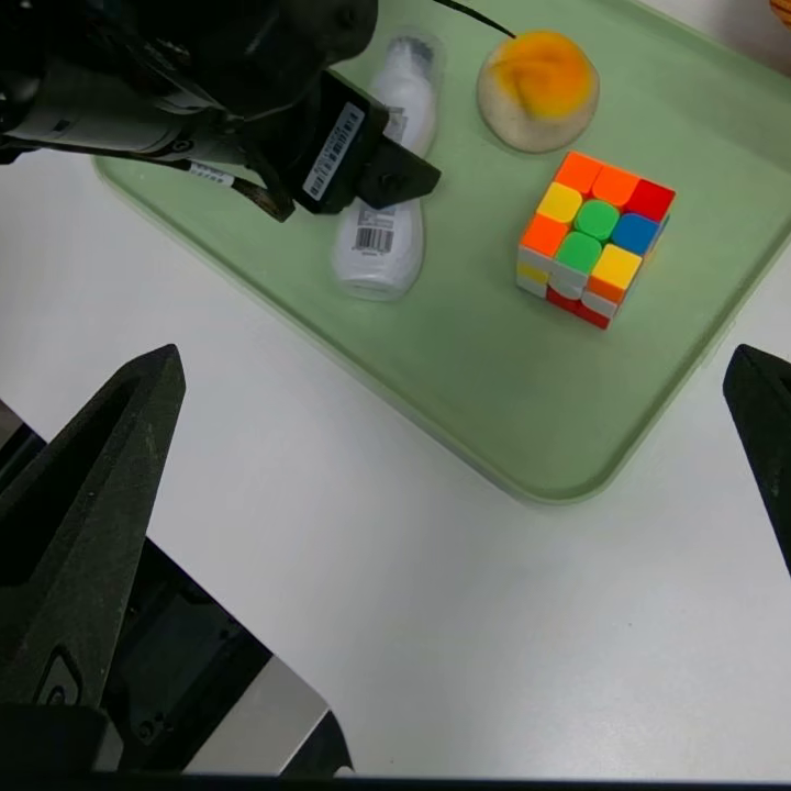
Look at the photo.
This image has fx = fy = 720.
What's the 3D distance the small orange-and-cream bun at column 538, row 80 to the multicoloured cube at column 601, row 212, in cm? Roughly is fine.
around 9 cm
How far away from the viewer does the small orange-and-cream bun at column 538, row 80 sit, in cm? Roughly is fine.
around 37 cm
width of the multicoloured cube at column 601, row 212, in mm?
around 55 mm
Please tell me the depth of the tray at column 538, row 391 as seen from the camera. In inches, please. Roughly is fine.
around 15 in
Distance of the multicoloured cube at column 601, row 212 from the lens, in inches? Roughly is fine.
around 13 in
